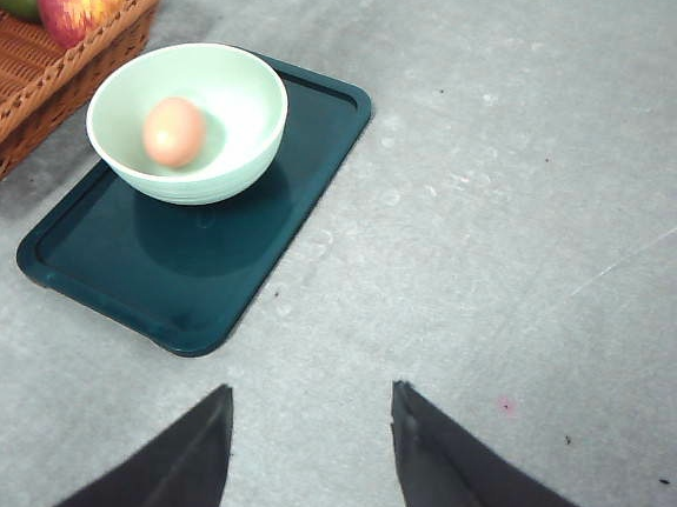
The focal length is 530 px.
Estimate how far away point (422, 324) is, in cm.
34.6
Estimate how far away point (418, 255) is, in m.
0.373
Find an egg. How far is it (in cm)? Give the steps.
Pixel: (173, 125)
Opposite edges: (158, 163), (189, 102)
Size in the image = sqrt((189 - 158)**2 + (163 - 102)**2) = 68 px
Real size ~ 5.3 cm
Depth = focal length * real size / size in the image = 530 * 5.3 / 68 = 41.3 cm
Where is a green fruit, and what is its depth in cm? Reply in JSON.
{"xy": [19, 11], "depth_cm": 47.1}
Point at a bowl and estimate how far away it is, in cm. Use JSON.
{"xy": [238, 93], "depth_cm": 40.4}
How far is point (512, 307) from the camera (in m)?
0.352
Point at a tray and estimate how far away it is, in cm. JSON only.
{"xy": [176, 272], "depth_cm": 36.2}
